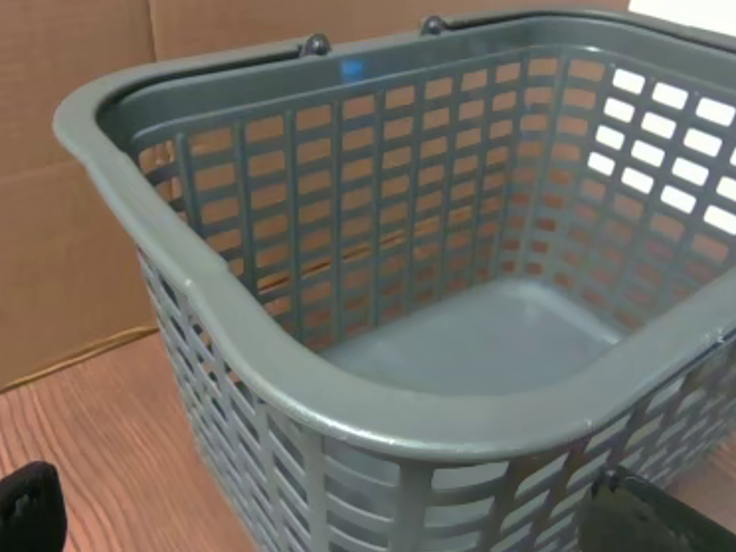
point (248, 218) depth estimate = 16.1 inches
point (107, 367) distance from lens = 21.1 inches
point (145, 485) distance from viewpoint = 17.5 inches
nearer item, point (499, 533) vs point (608, 266) = point (499, 533)
viewer distance to point (315, 78) = 15.6 inches
point (582, 359) depth from viewpoint = 21.4 inches
dist point (107, 367) to point (145, 485) = 5.2 inches
